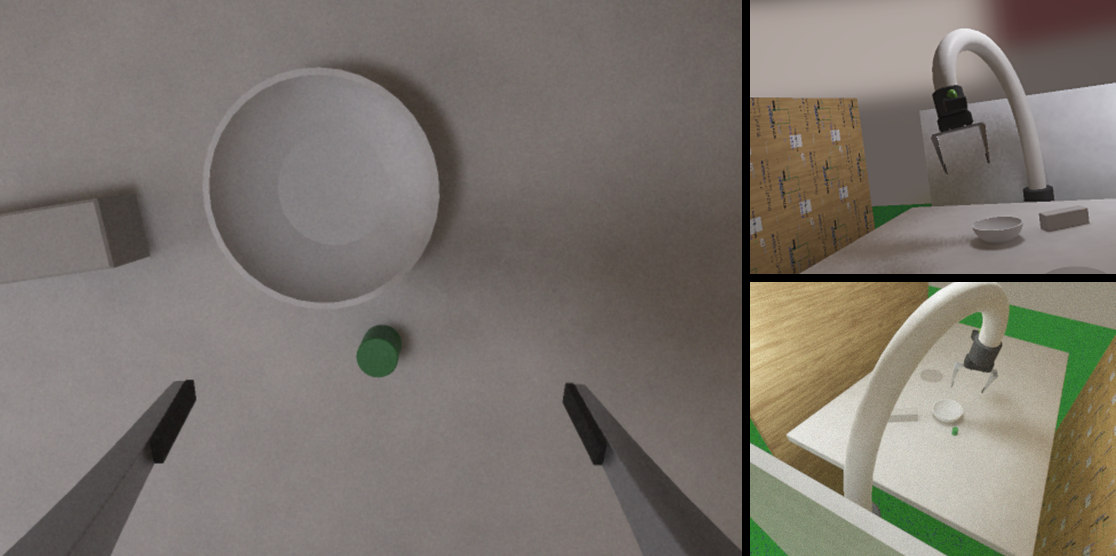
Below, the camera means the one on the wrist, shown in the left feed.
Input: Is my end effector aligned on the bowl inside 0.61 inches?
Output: No
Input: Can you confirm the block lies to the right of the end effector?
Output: No
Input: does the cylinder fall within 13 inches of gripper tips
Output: Yes
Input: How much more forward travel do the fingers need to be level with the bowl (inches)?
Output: Approx. 6.2 inches
